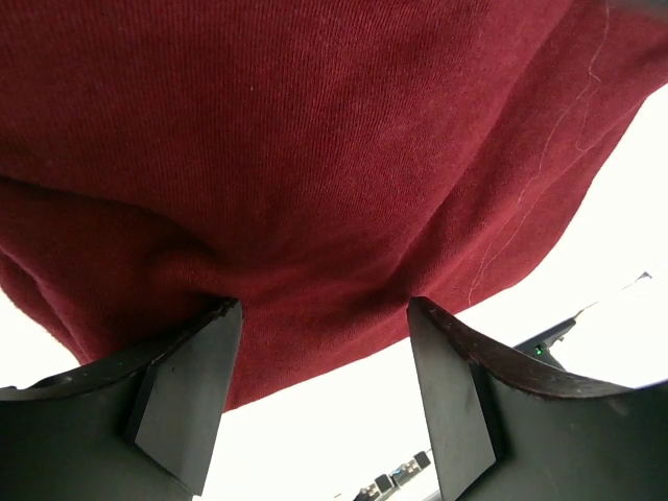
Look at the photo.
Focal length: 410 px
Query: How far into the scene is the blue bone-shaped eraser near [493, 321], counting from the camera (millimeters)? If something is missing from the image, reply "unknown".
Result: unknown
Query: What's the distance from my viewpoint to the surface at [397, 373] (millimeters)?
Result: 335 millimeters
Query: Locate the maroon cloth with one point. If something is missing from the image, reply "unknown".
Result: [313, 136]
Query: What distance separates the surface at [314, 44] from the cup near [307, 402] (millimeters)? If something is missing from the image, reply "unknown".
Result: unknown
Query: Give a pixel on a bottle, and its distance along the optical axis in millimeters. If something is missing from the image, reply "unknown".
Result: unknown
